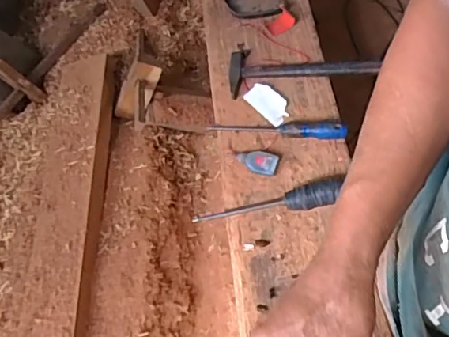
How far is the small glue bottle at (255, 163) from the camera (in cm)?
78.0
